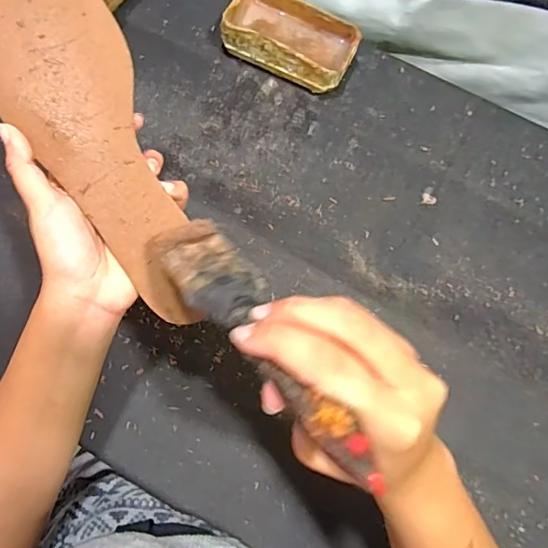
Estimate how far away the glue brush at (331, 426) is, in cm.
23.1
